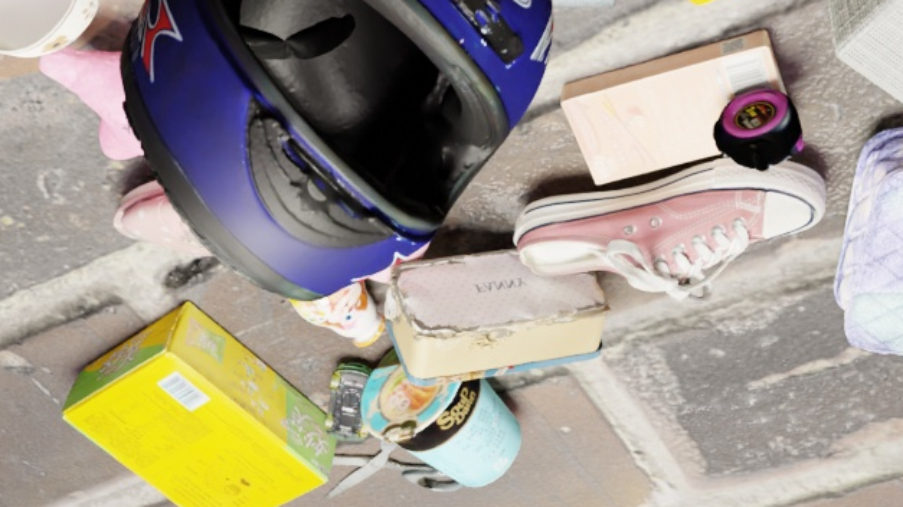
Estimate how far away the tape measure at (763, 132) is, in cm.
93.8
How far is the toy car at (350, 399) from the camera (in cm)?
122.1
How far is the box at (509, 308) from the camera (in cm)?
106.1
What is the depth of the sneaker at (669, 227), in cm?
101.0
